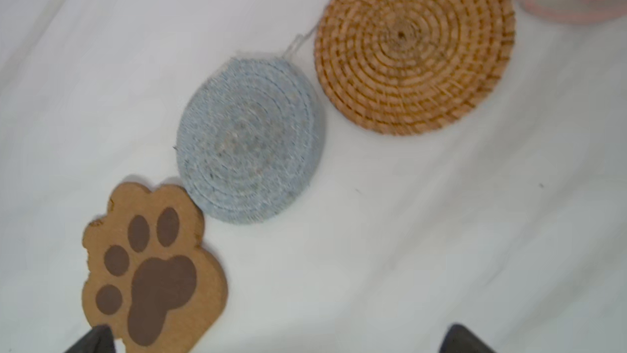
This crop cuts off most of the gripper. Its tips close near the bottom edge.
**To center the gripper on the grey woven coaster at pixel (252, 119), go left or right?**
Left.

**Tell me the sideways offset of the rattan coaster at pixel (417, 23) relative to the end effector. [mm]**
86 mm right.

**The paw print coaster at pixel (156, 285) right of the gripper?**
No.

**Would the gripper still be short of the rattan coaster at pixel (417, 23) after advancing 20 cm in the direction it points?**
No.

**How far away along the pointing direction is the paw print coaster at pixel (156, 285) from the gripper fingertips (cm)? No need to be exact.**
Approximately 11 cm.

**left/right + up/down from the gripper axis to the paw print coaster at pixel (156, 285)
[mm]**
79 mm left, then 92 mm down.

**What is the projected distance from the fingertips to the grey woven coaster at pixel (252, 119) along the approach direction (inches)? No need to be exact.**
Approximately 6 in.

